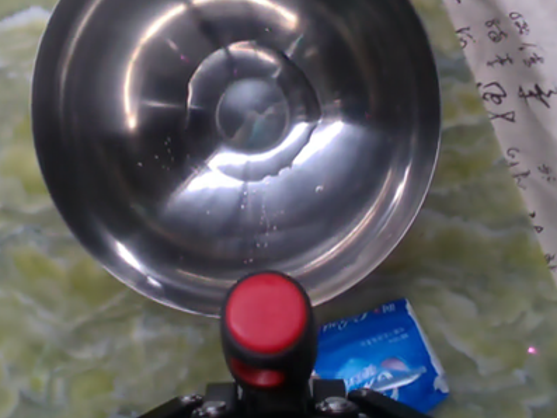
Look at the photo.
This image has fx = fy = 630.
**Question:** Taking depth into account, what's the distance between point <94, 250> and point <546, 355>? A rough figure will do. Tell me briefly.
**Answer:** My estimate is 416mm.

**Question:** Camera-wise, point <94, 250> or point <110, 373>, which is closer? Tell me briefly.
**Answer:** Should be point <94, 250>.

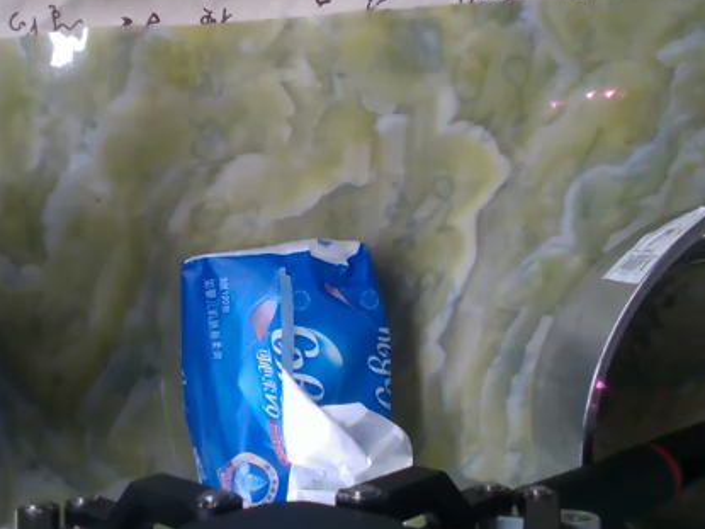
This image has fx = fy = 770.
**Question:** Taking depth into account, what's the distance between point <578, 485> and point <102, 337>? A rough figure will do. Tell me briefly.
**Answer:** My estimate is 256mm.

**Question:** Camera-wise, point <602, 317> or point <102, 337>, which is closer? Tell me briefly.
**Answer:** Should be point <602, 317>.

